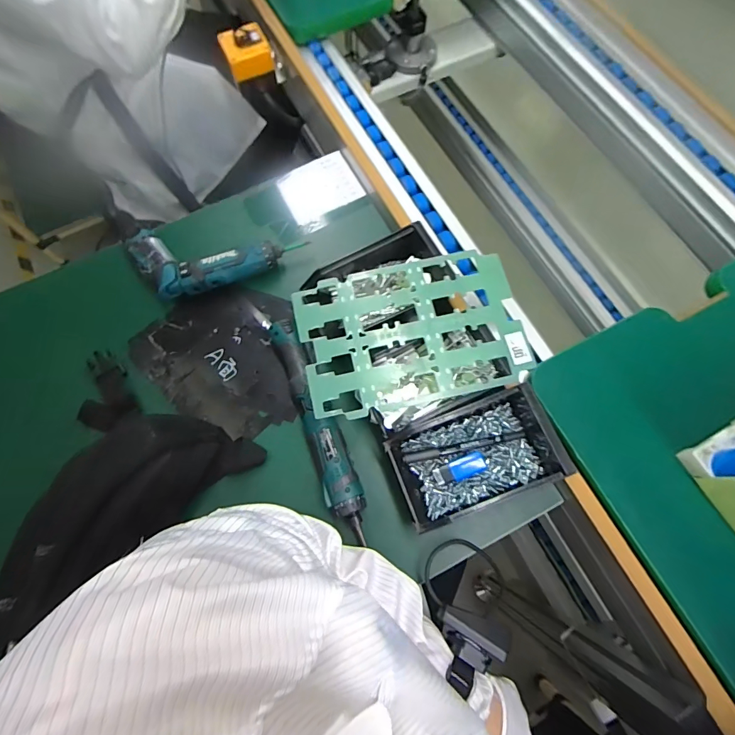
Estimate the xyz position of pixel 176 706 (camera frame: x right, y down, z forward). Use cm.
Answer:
(-8.1, 14.5, 17.3)

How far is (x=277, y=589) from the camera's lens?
229mm

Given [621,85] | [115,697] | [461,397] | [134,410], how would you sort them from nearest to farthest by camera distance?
[115,697] → [461,397] → [134,410] → [621,85]

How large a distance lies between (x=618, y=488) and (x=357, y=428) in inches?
11.88

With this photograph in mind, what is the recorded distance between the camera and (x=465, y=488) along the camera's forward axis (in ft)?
1.446

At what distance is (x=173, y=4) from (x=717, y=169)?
2.790 ft

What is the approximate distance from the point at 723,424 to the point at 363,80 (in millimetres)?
804

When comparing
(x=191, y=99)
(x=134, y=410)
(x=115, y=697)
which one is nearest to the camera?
(x=115, y=697)

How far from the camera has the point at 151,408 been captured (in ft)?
1.718

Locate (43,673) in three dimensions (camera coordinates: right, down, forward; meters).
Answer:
(-0.130, 0.122, 0.162)

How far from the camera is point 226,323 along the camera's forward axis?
0.560 m

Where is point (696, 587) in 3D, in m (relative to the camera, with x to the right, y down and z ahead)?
(0.344, 0.229, 0.423)

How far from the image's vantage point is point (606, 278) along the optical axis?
1003 mm

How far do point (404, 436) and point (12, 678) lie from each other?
346 mm

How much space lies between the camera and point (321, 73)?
2.236ft

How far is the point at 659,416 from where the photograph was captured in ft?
1.548

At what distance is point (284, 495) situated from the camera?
498 millimetres

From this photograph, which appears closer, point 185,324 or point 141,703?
point 141,703

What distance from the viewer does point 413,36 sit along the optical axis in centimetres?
79.4

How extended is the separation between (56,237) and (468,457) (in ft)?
5.312

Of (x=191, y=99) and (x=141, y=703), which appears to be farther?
(x=191, y=99)

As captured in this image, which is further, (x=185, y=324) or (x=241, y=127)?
(x=241, y=127)

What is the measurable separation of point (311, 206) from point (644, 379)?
512 mm
